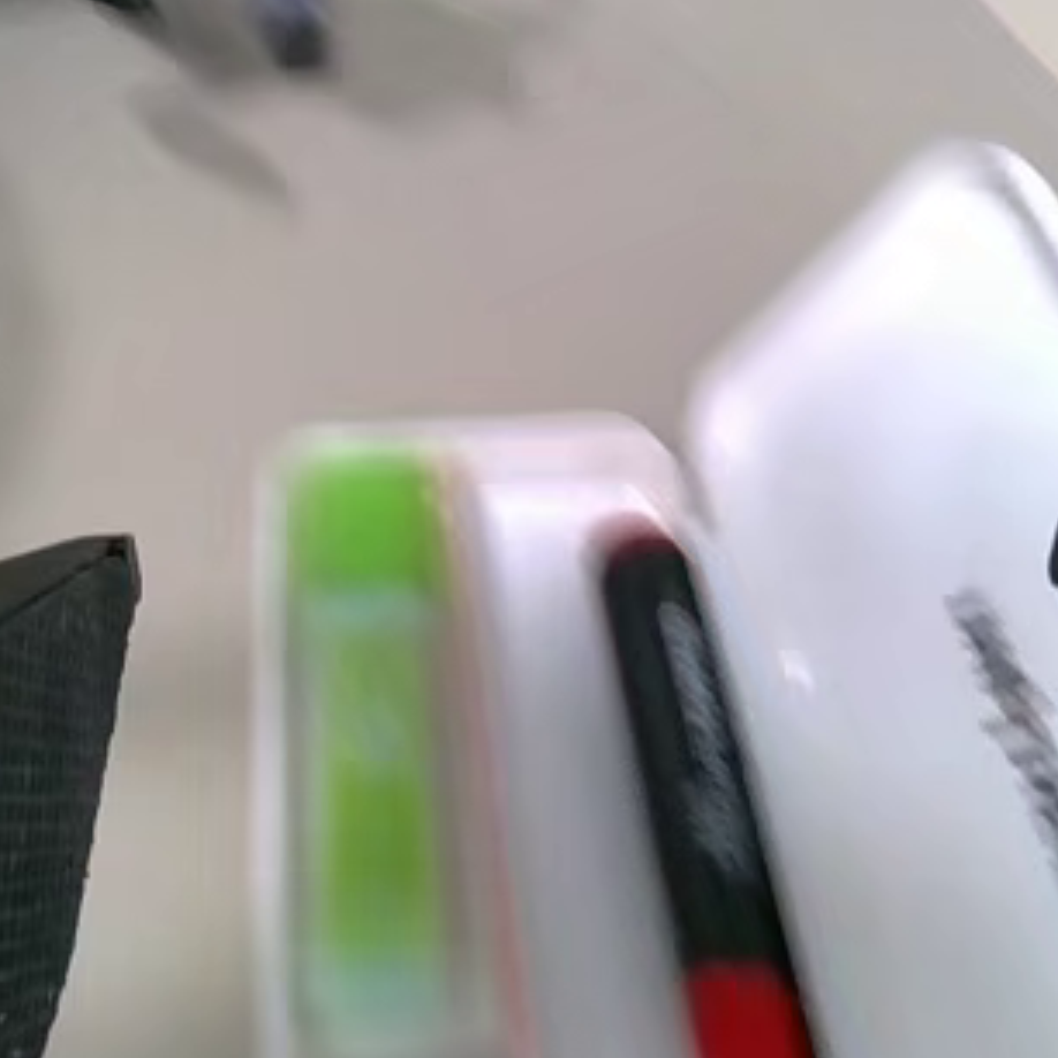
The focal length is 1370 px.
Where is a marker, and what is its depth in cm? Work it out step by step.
Position in the image: (713, 900)
Edges: (670, 890), (764, 867)
Size in the image = √((764 - 670)² + (890 - 867)²) = 97 px
Actual size ≈ 1.7 cm
Distance from the camera = focal length · actual size / size in the image = 1370 · 1.7 / 97 = 24.0 cm
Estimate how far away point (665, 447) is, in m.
0.299
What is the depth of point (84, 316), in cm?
34.1
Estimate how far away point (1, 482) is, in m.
0.307
